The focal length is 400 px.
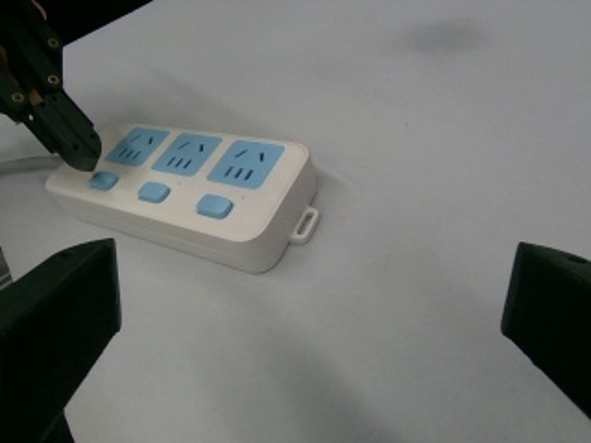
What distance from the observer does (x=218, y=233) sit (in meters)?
0.189

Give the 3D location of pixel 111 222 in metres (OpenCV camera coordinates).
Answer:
(-0.111, 0.001, 0.236)

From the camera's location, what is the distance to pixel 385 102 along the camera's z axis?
0.274 meters

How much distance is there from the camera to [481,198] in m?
0.207

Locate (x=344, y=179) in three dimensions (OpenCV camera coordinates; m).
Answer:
(0.028, -0.024, 0.236)

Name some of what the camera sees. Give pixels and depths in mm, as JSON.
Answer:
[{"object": "switch", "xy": [100, 181], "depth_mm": 233}]

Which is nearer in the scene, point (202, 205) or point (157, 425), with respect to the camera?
point (157, 425)

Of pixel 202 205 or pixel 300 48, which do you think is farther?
pixel 300 48

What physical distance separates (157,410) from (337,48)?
0.295 metres

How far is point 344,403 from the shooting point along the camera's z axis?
0.517 ft

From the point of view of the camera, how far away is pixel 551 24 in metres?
0.290

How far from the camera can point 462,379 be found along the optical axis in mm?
155

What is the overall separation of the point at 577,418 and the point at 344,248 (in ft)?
0.356

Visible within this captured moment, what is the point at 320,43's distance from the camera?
0.347 metres

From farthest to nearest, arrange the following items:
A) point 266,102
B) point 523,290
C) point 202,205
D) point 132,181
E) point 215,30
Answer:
point 215,30 → point 266,102 → point 132,181 → point 202,205 → point 523,290

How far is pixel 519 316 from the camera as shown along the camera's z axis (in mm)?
94
